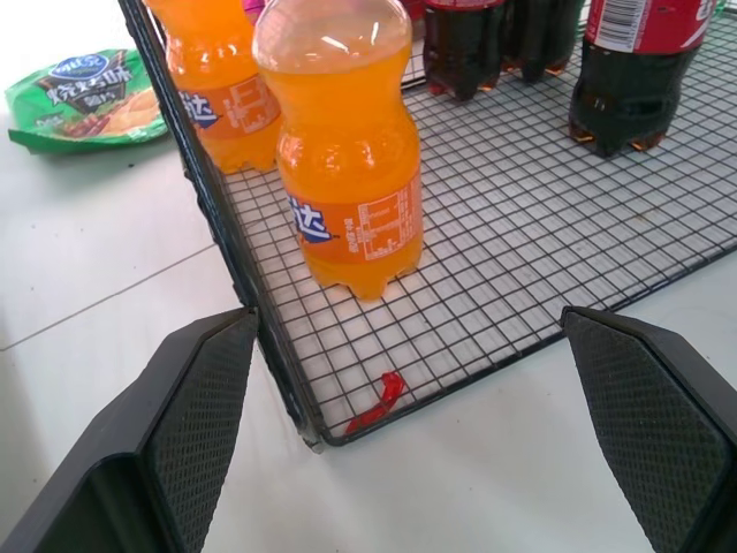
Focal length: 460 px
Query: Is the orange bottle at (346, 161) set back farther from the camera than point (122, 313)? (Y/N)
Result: N.
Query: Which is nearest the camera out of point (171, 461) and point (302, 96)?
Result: Point (171, 461) sits closer.
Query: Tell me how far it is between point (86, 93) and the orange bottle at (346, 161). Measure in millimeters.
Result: 327 millimeters
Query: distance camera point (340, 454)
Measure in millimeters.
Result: Roughly 179 millimeters.
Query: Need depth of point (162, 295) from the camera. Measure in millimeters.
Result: Approximately 250 millimeters.
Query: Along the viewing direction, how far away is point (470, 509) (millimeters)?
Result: I'd say 159 millimeters.
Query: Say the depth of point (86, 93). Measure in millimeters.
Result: I'd estimate 382 millimeters.
